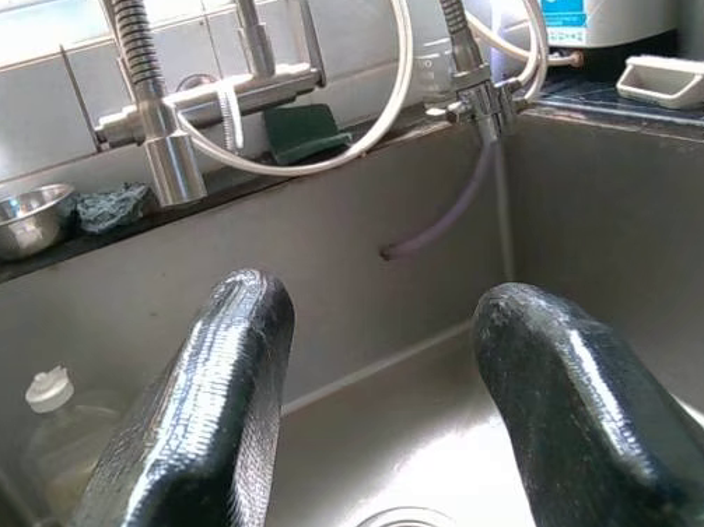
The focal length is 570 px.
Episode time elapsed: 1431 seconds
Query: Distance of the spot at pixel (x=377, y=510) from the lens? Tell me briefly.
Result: 456 mm.
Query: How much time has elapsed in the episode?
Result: 1431 seconds
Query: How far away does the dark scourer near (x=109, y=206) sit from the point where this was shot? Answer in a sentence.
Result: It's 429 mm away.
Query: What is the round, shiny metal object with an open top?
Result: A metal bowl
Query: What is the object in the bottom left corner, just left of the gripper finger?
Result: A clear plastic bottle
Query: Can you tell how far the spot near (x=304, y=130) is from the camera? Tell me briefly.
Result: Close to 504 mm.
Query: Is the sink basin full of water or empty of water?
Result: Empty of water
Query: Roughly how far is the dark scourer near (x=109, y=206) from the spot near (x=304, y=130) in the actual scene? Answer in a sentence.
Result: My estimate is 178 mm.
